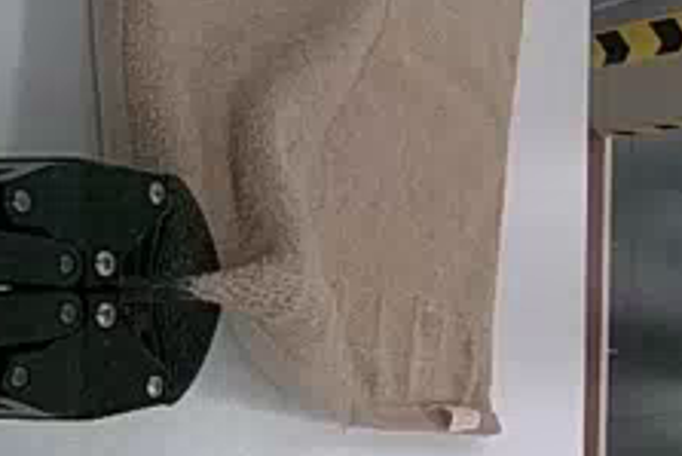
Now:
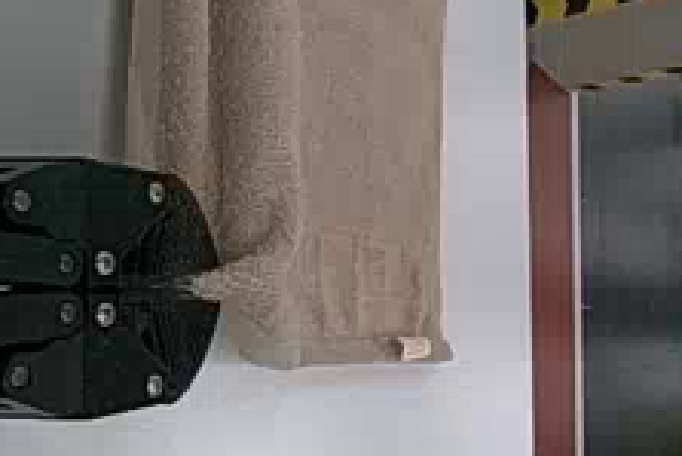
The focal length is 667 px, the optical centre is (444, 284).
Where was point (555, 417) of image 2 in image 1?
out of view
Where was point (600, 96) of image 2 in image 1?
[634, 141]
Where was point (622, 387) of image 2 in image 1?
[645, 432]
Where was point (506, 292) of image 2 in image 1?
[562, 369]
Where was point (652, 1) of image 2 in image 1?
out of view
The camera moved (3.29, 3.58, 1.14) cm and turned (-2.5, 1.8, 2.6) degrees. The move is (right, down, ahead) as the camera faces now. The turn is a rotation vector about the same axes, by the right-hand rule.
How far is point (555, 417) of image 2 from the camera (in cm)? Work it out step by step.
Same point in image 1: out of view, so can't triangulate
Depth ≈ 281.1 cm
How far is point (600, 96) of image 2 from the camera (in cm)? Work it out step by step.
Same point in image 1: (634, 141)
Lens distortion: small
Corrected for the turn = (634, 141) rotated by (2.5, -1.8, -2.6) degrees = (606, 104)
Disparity in y = 104 - 96 = 8 px, too small to triangulate
Depth ≈ 360.3 cm
